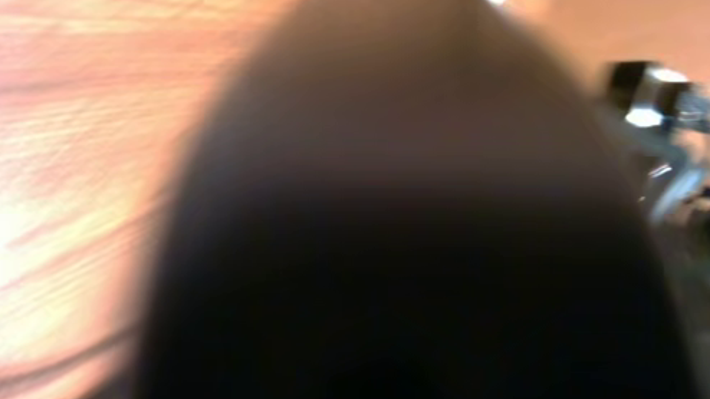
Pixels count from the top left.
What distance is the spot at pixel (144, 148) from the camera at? 269 millimetres, roughly.
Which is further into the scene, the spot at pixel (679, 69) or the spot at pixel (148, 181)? The farther one is the spot at pixel (679, 69).
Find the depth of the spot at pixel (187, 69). That's 256 millimetres.
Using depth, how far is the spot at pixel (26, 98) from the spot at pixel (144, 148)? Roughly 72 millimetres.
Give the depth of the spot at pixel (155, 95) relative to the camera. About 251 millimetres.
